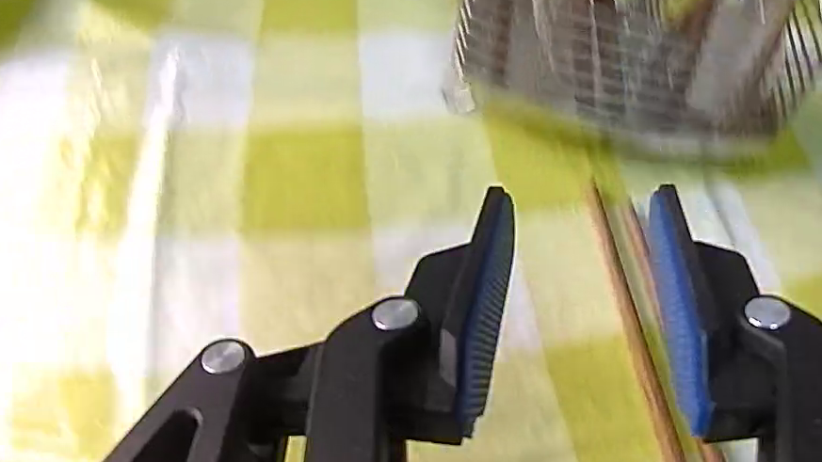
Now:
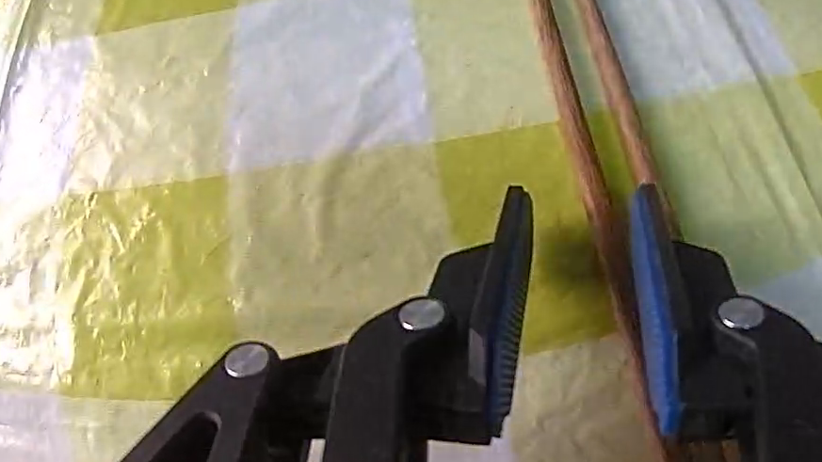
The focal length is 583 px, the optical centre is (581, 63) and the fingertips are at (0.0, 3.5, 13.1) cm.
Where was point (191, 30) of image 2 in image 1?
[335, 246]
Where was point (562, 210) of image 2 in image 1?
[628, 391]
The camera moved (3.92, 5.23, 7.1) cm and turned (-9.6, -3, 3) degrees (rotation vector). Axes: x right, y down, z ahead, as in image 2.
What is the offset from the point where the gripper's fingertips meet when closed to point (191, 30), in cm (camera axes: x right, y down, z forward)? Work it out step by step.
Match in image 1: (335, 246)
Lens distortion: too large to triangulate
Estimated depth ≈ 15.1 cm
Right of the camera ≈ -12.1 cm
Down from the camera ≈ -1.0 cm
Offset = (right, down, depth) − fingertips = (-12.1, -1.0, 15.1) − (0.0, 3.5, 13.1) = (-12.1, -4.5, 2.0) cm
Would the fingertips close on that exact spot? no
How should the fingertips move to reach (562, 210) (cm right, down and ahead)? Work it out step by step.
Match in image 1: (628, 391)
Lens distortion: too large to triangulate
Estimated depth ≈ 14.0 cm
Right of the camera = (x − centre x) × depth / focal length = (562 − 581) × 14.0 / 583 = -0.5 cm
Down from the camera = (y − centre y) × depth / focal length = (210 − 63) × 14.0 / 583 = 3.5 cm
Offset = (right, down, depth) − fingertips = (-0.5, 3.5, 14.0) − (0.0, 3.5, 13.1) = (-0.5, 0.0, 0.9) cm
Would the fingertips close on that exact spot? maybe
